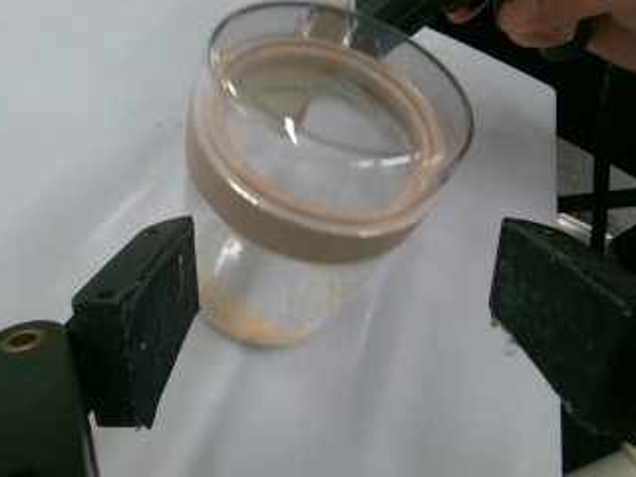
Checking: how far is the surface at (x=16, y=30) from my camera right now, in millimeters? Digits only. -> 234
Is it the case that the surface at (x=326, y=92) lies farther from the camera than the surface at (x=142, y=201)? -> no
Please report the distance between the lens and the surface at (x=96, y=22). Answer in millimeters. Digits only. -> 256
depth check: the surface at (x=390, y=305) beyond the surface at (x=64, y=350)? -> yes
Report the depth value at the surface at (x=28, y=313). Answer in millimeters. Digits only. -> 163
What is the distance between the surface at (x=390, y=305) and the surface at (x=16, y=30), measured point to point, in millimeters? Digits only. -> 256
